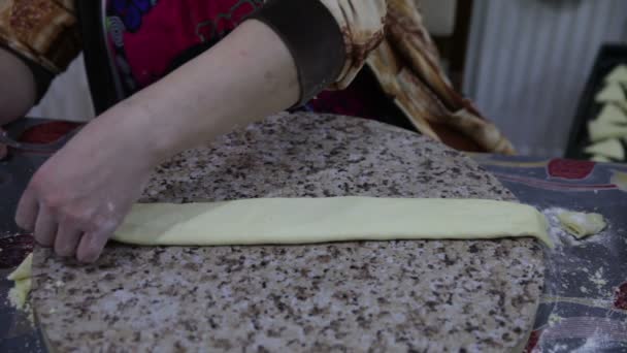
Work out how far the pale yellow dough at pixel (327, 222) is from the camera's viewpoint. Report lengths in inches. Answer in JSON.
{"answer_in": 33.1}
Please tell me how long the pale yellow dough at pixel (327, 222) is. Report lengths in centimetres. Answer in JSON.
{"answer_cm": 42.0}
